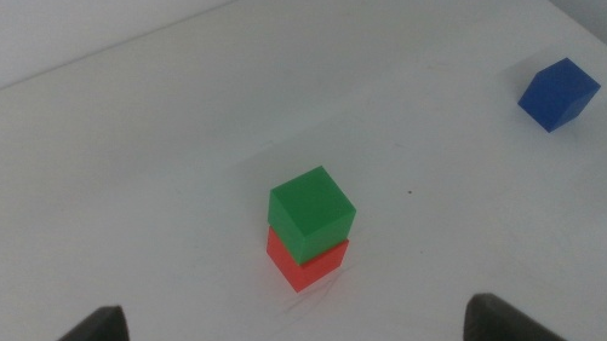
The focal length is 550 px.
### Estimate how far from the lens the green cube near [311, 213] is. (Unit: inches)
16.4 in

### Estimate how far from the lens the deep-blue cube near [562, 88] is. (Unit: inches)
22.8 in

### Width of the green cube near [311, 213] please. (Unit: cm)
6.4 cm

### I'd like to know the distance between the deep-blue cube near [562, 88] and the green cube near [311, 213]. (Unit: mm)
340 mm

